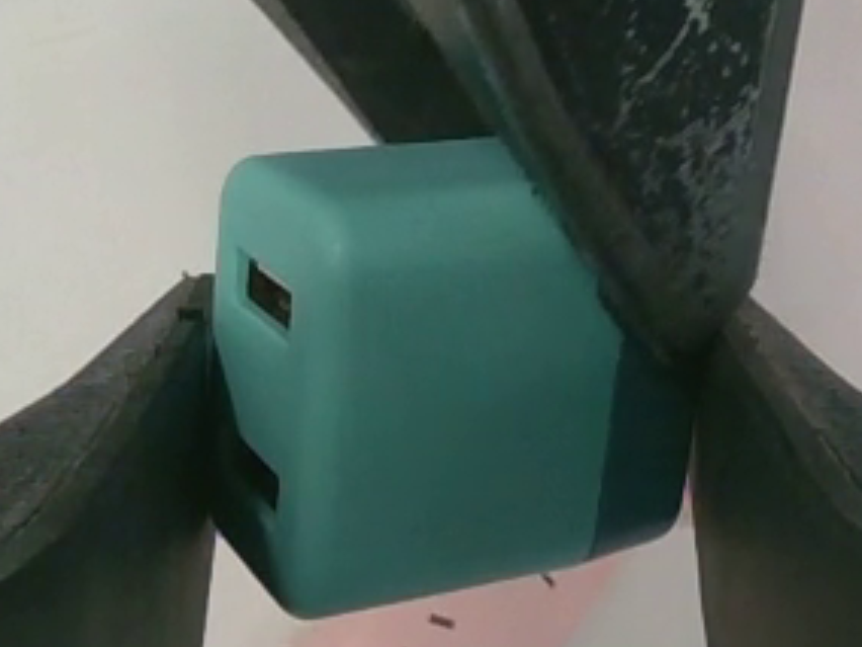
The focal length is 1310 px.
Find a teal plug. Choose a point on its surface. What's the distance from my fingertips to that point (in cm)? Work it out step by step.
Where the fingertips would meet: pixel (461, 307), depth ≈ 14.9 cm
Teal plug: pixel (450, 414), depth ≈ 12.0 cm
Forward = object depth - fingertip depth = 12.0 - 14.9 = -2.9 cm
Right of the fingertips ≈ -0.1 cm
Down from the fingertips ≈ 0.7 cm
Distance = sqrt(forward^2 + right^2 + down^2) = sqrt((-2.9)^2 + (-0.1)^2 + 0.7^2) = 3.0 cm
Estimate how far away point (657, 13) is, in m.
0.12
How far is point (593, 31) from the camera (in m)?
0.11
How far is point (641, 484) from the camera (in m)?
0.13
